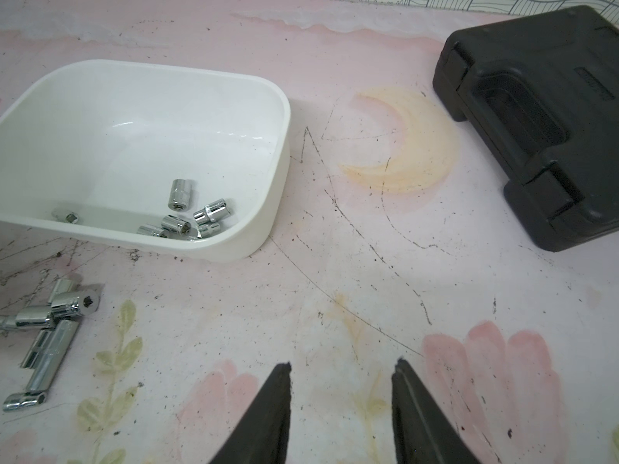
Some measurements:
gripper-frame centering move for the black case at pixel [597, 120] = 22.4 cm right and 6.5 cm up.
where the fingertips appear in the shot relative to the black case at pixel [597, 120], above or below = Below.
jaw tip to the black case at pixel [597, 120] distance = 29.5 cm.
